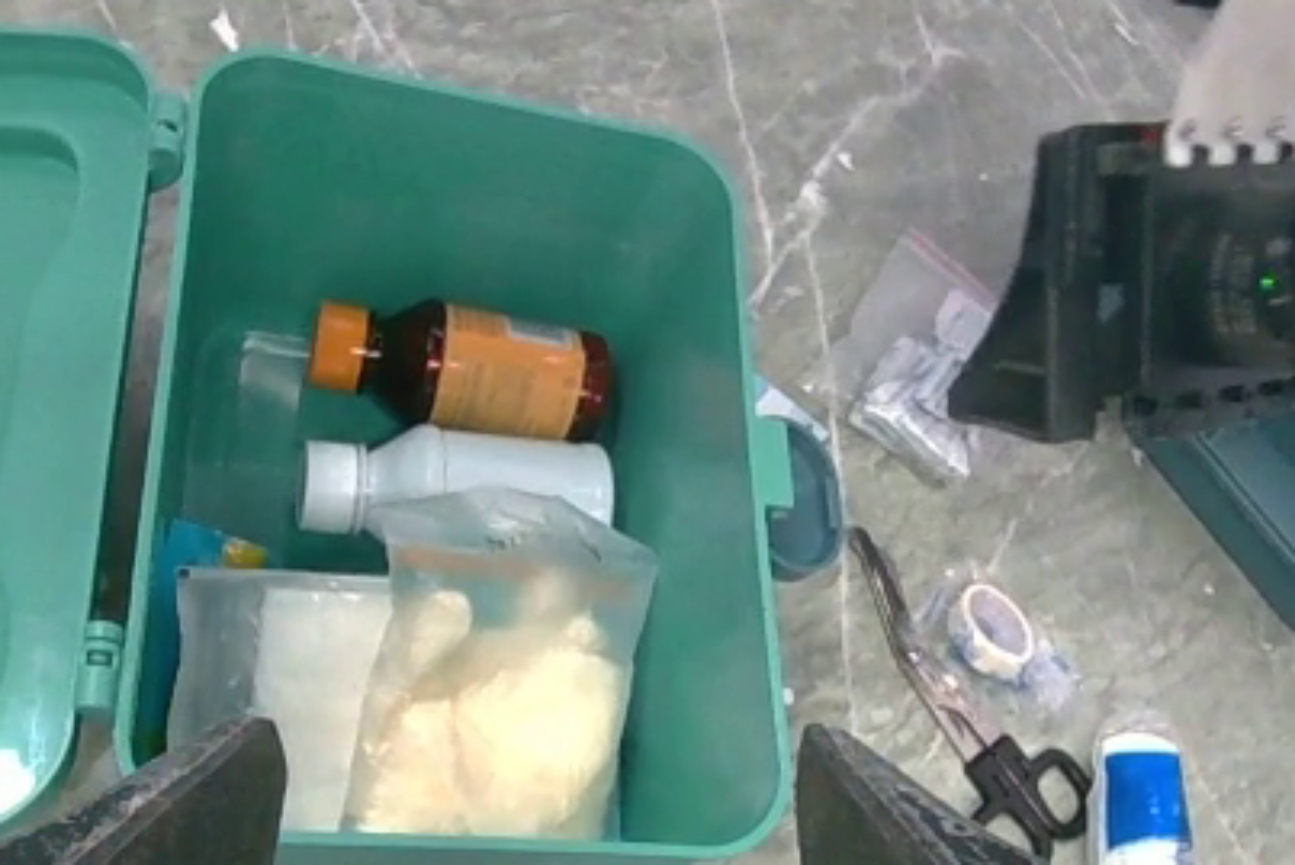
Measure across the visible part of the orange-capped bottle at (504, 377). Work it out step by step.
Physical size ≈ 10.1 cm
Edge pixels: (317, 339), (613, 400)
Apparent size = √((613 - 317)² + (400 - 339)²) = 302 px
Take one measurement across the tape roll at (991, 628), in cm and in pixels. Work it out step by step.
Physical size ≈ 3.7 cm
Edge pixels: (954, 598), (1024, 668)
Apparent size = √((1024 - 954)² + (668 - 598)²) = 99 px
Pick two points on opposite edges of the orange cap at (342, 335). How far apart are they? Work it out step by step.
Physical size ≈ 2.6 cm
Edge pixels: (332, 386), (348, 307)
Apparent size = √((348 - 332)² + (386 - 307)²) = 81 px
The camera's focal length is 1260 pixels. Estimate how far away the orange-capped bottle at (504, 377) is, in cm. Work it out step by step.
Depth = focal length · physical size / apparent size = 1260 · 10.1 / 302 = 42.1 cm
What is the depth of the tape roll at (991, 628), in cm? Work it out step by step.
Depth = focal length · physical size / apparent size = 1260 · 3.7 / 99 = 47.1 cm
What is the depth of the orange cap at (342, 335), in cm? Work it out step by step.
Depth = focal length · physical size / apparent size = 1260 · 2.6 / 81 = 40.4 cm
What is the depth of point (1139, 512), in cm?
55.4
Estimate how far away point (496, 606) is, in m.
0.362
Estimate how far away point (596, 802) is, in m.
0.375
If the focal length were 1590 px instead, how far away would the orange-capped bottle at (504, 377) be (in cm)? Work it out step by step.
Depth = focal length · physical size / apparent size = 1590 · 10.1 / 302 = 53.2 cm
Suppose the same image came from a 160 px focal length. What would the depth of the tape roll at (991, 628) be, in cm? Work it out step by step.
Depth = focal length · physical size / apparent size = 160 · 3.7 / 99 = 6.0 cm
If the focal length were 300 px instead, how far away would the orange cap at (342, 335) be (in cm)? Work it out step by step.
Depth = focal length · physical size / apparent size = 300 · 2.6 / 81 = 9.6 cm
